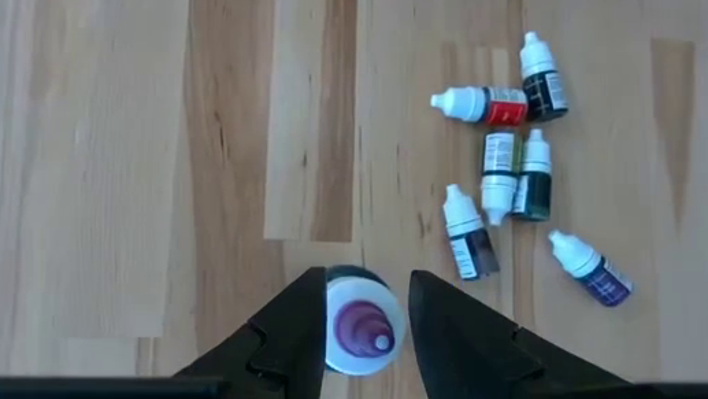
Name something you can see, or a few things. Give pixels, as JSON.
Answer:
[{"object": "purple-capped food coloring bottle", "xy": [362, 327]}]

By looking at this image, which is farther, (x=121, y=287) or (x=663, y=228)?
(x=663, y=228)

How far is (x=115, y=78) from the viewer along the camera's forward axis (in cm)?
20.9

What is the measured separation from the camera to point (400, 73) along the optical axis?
0.239 metres

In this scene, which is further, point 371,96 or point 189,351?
point 371,96

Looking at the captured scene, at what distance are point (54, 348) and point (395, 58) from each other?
0.215 m

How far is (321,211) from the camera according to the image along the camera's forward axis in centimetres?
21.9

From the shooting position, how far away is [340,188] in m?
0.223

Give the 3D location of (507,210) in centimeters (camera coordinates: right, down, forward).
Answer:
(7.6, 0.6, 22.5)

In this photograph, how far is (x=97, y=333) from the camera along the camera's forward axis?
0.623ft

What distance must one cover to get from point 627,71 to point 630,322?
14.5 cm

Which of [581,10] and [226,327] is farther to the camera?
[581,10]

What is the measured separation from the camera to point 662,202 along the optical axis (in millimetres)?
259

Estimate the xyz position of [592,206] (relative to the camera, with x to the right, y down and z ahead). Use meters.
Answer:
(0.131, 0.004, 0.250)

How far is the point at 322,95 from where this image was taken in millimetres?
229

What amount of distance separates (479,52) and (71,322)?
245 millimetres

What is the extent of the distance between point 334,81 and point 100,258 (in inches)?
5.56

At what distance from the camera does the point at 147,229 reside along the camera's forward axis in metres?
0.201
